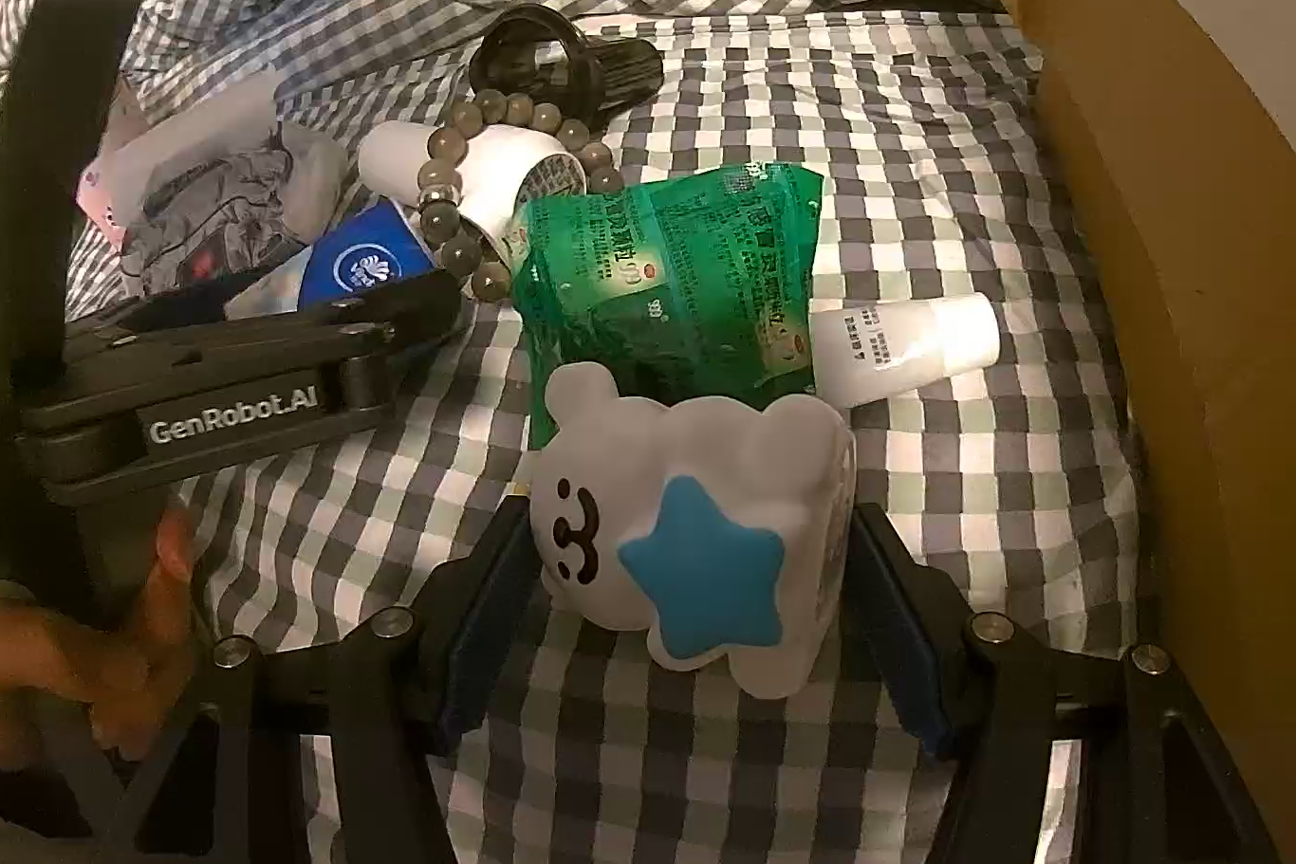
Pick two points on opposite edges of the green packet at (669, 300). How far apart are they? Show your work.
True span ~ 6.8 cm
Edges: (524, 325), (809, 277)
Span in the image = sqrt((809 - 524)**2 + (325 - 277)**2) = 289 px
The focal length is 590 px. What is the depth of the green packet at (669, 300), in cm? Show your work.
Distance = focal length * true span / span in the image = 590 * 6.8 / 289 = 13.9 cm
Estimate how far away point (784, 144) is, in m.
0.198
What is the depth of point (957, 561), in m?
0.114
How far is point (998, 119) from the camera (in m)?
0.185
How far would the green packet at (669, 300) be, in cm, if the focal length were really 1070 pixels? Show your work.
Distance = focal length * true span / span in the image = 1070 * 6.8 / 289 = 25.2 cm
